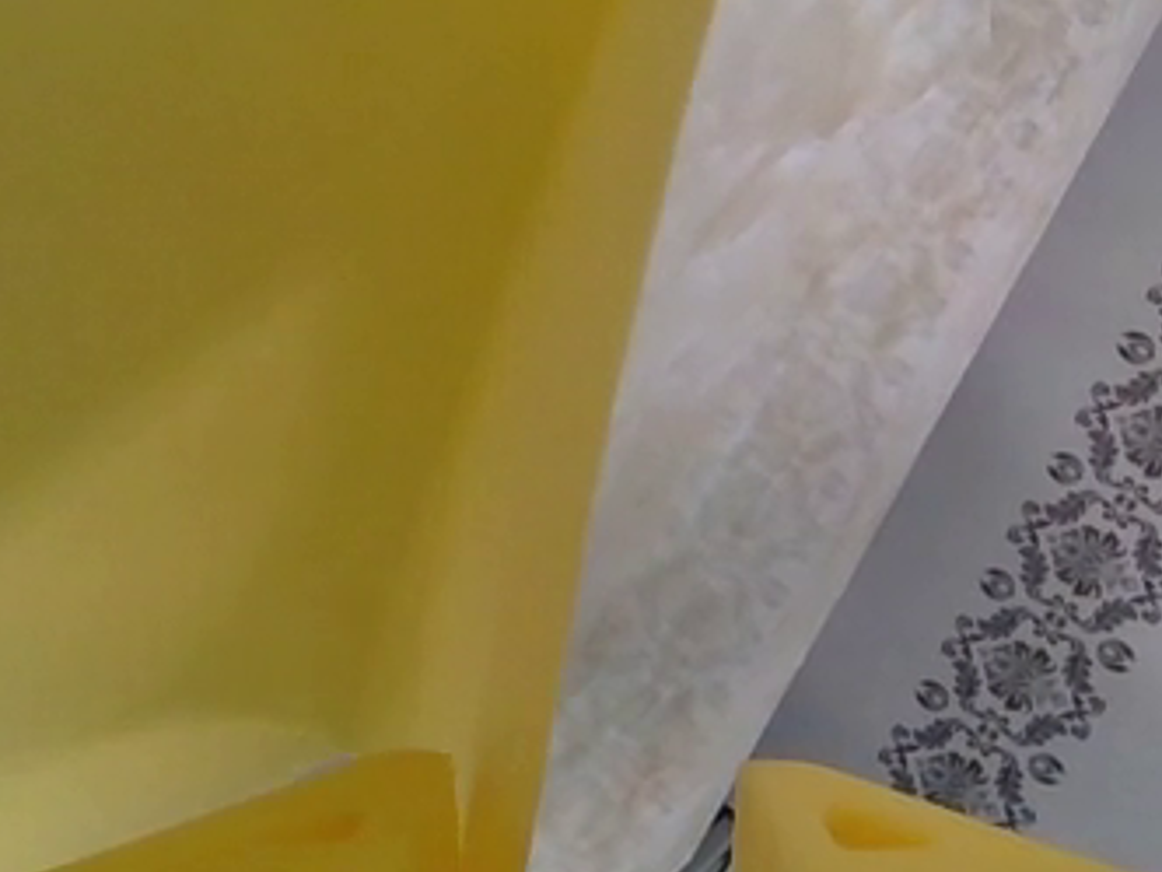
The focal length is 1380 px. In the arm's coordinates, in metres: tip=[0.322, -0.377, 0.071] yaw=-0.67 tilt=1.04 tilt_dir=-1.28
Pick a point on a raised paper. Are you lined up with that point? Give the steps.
Raised paper: pixel (120, 96)
Going straight down, the gripper lands at: (95, 440)
Error right in the picture ≈ 0.014 m
Error up in the picture ≈ 0.025 m
Picture right, in the arm's axes = (cos(yaw), sin(yaw)) = (cos(-0.67), sin(-0.67)) = (0.784, -0.621)
Picture up, in the arm's axes = (-sin(yaw), cos(yaw)) = (0.621, 0.784)
Move = error right · picture right + error up · picture up = 0.014 · (0.784, -0.621) + 0.025 · (0.621, 0.784) = (0.027, 0.011) m
New position = tip + move = (0.322, -0.377) + (0.027, 0.011) = (0.349, -0.366) m
Distance to move = √(0.027² + 0.011²) = 0.029 m
Lined up (within 0.02 m)? 0.029 ≥ 0.02, so no
